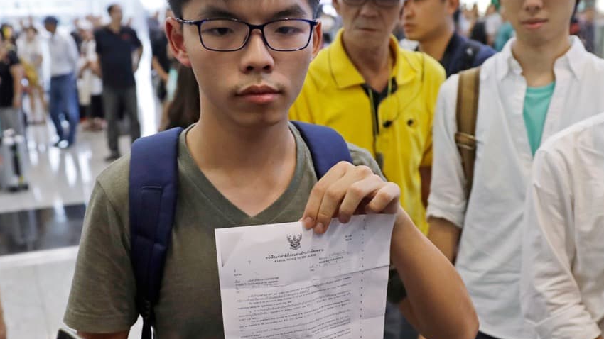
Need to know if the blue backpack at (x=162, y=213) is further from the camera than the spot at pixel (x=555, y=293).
no
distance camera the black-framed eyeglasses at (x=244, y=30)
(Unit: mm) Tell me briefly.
Maybe 1064 mm.
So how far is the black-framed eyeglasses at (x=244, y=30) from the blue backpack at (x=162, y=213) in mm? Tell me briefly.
220 mm
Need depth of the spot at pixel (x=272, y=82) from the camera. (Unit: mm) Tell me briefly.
About 1068 mm.
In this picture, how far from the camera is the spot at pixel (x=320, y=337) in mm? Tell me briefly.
Somewhere near 1074 mm.
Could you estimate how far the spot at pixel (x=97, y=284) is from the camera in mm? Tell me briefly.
Close to 1124 mm.
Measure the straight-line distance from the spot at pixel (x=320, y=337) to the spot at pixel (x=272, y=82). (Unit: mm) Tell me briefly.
~277 mm
